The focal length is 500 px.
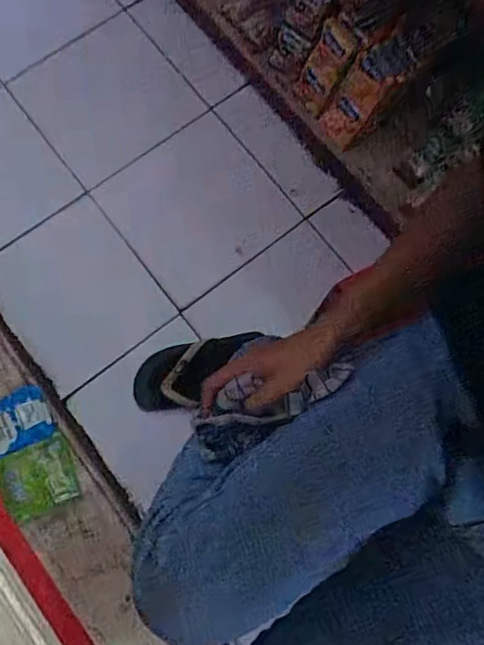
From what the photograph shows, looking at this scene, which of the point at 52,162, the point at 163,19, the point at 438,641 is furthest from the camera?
the point at 52,162

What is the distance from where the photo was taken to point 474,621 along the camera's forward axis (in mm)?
434

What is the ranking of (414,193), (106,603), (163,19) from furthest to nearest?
(163,19), (414,193), (106,603)

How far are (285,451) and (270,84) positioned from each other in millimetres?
734

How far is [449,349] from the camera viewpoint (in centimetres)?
46.1

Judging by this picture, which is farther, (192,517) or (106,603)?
(106,603)

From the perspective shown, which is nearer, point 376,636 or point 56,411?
point 376,636

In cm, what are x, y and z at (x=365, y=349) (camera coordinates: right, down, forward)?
(12.1, 2.6, 48.7)

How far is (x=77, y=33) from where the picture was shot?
3.274 feet

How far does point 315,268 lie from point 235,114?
0.34 meters

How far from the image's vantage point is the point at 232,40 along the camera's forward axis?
99.2cm

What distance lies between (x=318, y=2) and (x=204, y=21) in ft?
0.82

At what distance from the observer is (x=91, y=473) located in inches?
30.40

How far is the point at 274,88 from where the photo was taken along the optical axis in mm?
930

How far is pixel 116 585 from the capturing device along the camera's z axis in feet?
2.51

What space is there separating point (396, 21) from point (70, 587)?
98.8 cm

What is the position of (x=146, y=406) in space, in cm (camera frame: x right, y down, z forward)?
(-16.5, 14.5, 85.9)

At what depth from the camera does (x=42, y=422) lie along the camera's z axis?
2.535 feet

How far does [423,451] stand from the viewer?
45.7 centimetres

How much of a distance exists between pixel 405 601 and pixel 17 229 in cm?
126.7

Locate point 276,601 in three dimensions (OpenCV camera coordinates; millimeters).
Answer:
(31, 253, 451)

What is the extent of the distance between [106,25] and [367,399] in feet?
3.12

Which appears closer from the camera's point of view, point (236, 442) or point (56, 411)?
point (236, 442)
